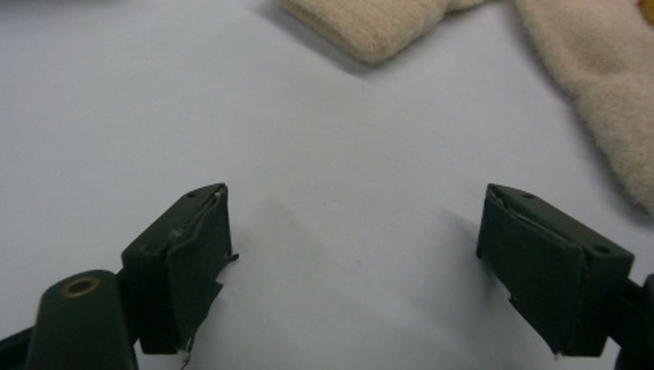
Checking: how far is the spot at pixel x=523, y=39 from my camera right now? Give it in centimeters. 15.2 centimeters
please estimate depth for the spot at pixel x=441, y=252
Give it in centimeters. 10.5 centimeters
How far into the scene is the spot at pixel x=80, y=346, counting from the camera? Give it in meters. 0.047 meters
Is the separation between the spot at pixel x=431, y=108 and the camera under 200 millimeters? Yes
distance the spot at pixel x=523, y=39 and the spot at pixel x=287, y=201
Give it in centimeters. 13.1 centimeters
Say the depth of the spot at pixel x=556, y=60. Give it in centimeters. 13.6 centimeters
